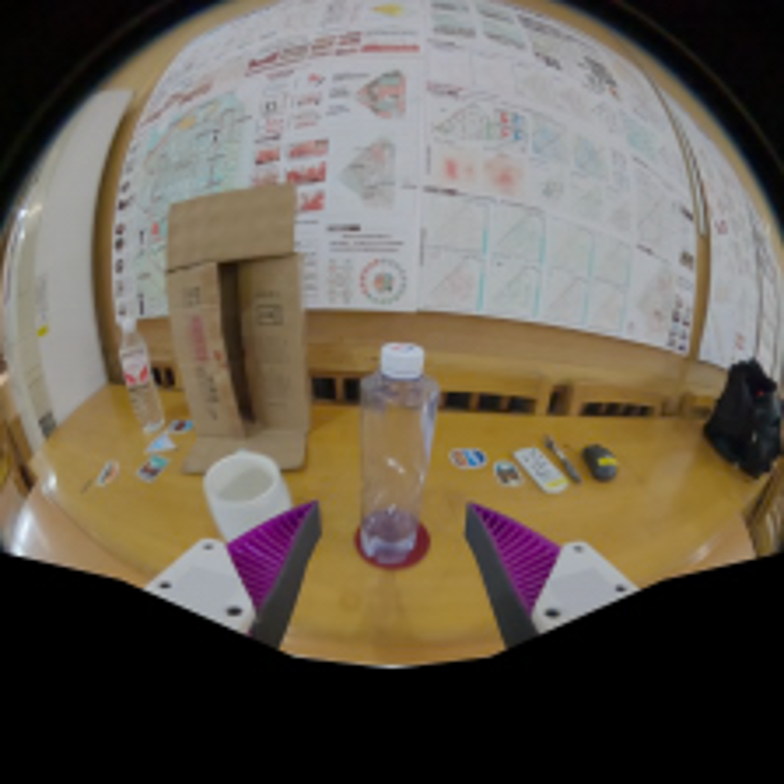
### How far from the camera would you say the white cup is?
315 millimetres

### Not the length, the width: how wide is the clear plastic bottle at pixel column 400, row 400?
54 millimetres

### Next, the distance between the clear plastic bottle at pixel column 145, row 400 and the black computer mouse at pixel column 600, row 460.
832 millimetres

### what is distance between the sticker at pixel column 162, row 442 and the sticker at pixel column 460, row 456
542 millimetres

